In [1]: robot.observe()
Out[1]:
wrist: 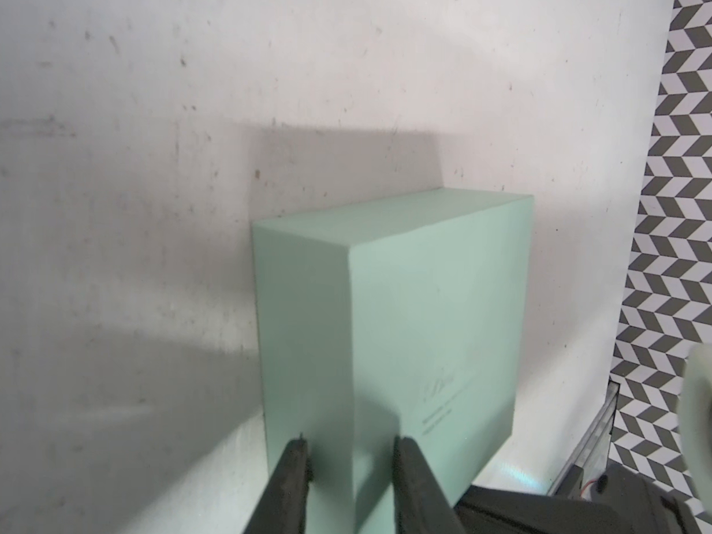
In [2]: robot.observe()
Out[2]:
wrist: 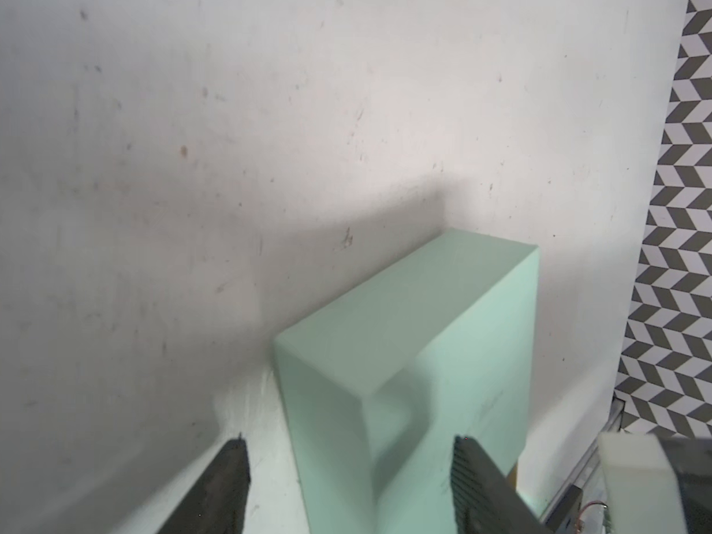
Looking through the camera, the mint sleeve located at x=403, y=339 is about 9.4 cm away.
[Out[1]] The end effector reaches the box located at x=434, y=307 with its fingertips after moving 3.0 cm right, 2.3 cm up and 2.0 cm forward.
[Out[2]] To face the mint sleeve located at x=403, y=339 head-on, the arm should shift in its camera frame up.
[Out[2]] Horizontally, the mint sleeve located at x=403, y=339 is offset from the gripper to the right.
